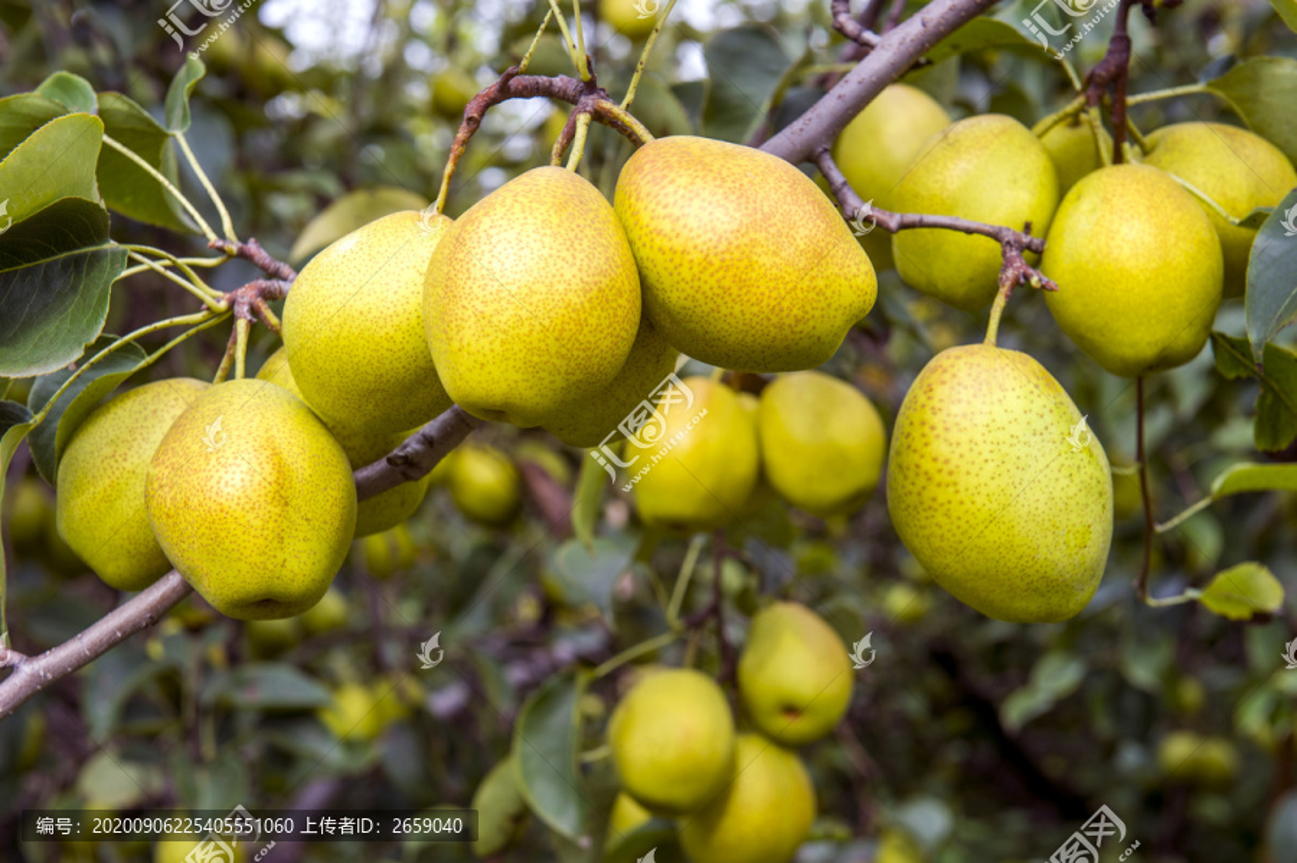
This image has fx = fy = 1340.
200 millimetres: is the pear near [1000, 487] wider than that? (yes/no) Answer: No.
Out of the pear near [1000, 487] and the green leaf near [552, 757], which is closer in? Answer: pear
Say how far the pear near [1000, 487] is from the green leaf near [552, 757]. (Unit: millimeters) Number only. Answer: 301
